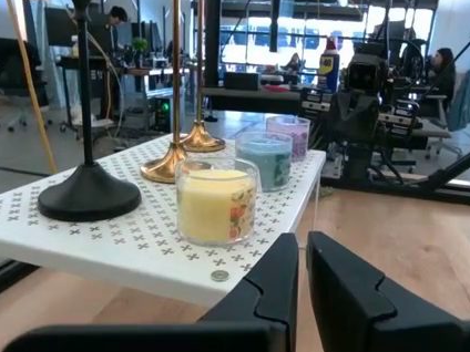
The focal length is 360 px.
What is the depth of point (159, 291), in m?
0.183
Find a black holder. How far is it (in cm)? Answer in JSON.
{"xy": [92, 198], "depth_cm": 23.9}
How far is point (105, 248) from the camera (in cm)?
20.5
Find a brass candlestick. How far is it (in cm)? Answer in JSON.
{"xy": [198, 143], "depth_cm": 42.4}
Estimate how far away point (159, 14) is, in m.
5.195
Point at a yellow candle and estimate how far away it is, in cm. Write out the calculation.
Position in the image: (215, 190)
Edges: (179, 206), (254, 206)
Apparent size = 254 - 179 = 75 px
True size ≈ 4.5 cm
Depth = focal length · true size / apparent size = 360 · 4.5 / 75 = 21.6 cm
